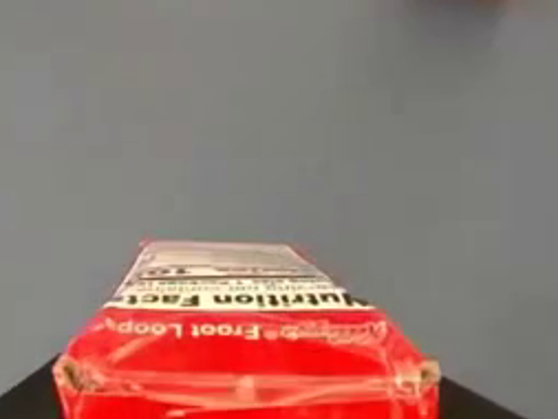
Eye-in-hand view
Pixel 199,323 has a depth from the camera of 88 millimetres.
The z-distance from the camera to pixel 67,16 is 281 millimetres.
Measured from the camera, pixel 523,362 is 269 millimetres away.
From pixel 523,362 to pixel 252,153 it is 124 millimetres.
The range from the camera to pixel 252,153 is 276 millimetres.
